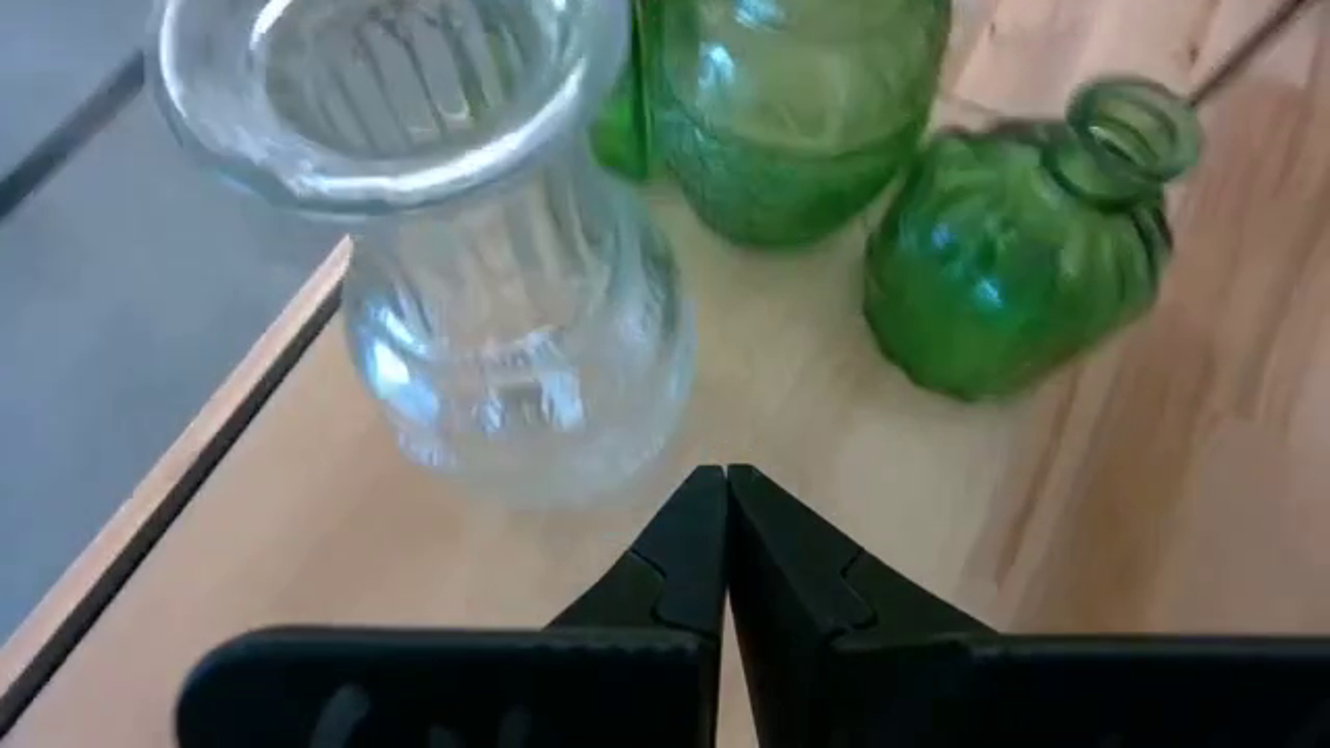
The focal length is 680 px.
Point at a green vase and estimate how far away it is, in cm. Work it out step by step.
Position in the image: (1023, 239)
Opposite edges: (1001, 124), (1076, 353)
Size in pixels = √((1076 − 1001)² + (353 − 124)²) = 241 px
Physical size ≈ 5.9 cm
Depth = focal length × physical size / size in pixels = 680 × 5.9 / 241 = 16.6 cm
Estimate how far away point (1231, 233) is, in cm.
26.6
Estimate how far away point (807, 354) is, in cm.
19.8
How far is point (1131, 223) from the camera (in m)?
0.152
